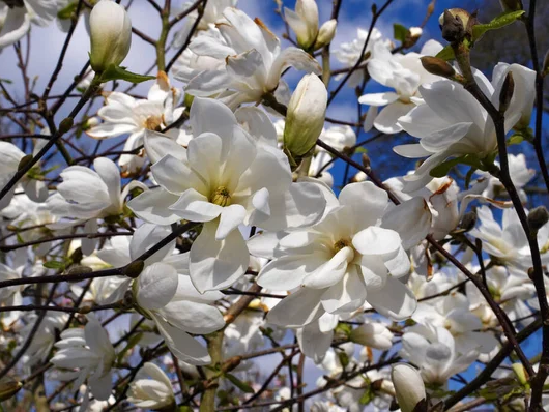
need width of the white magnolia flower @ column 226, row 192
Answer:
Roughly 4.0 inches
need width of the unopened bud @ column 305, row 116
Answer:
Roughly 0.8 inches
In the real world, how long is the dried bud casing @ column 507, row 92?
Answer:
Roughly 0.9 inches
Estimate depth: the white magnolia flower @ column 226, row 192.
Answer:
Roughly 19.5 inches
